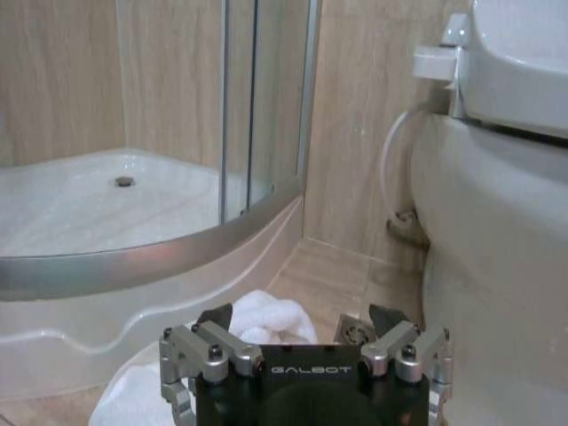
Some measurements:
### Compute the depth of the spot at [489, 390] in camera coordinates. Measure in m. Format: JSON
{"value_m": 0.450}

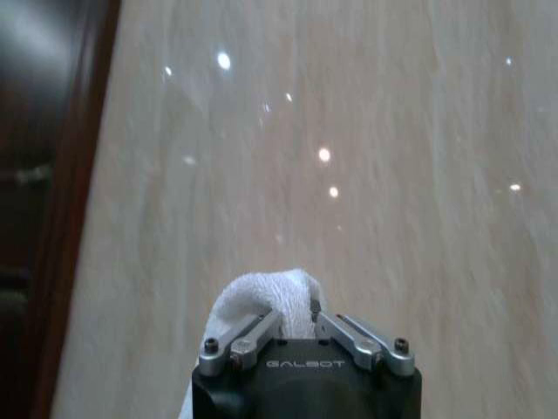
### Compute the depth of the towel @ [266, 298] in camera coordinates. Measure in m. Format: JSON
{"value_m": 0.189}

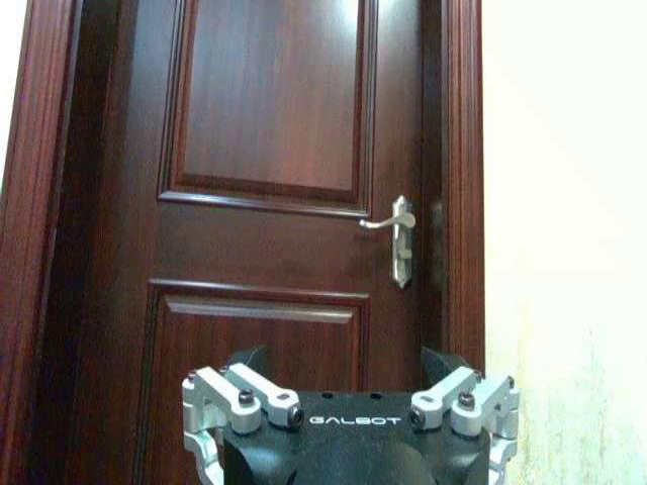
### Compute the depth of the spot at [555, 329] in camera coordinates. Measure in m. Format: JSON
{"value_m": 0.622}

